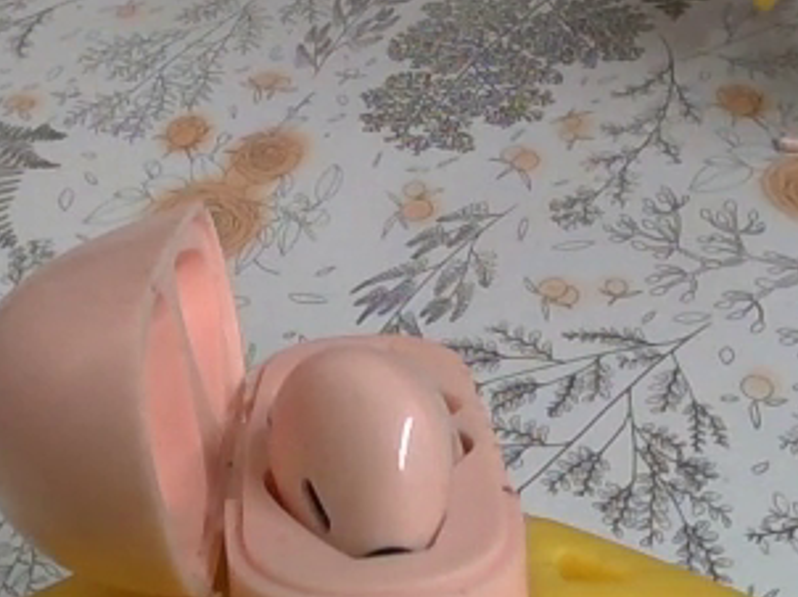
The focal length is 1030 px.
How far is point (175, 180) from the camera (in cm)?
39.6
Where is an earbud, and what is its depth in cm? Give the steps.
Location: (360, 431)
Edges: (362, 347), (362, 556)
Span in pixels = 556 - 347 = 209 px
True span ≈ 1.4 cm
Depth = focal length · true span / span in pixels = 1030 · 1.4 / 209 = 6.9 cm
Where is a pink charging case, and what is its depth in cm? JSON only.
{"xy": [125, 431], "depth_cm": 6.0}
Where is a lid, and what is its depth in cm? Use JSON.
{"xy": [107, 368], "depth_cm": 6.2}
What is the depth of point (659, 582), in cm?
7.4
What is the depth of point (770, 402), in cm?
29.6
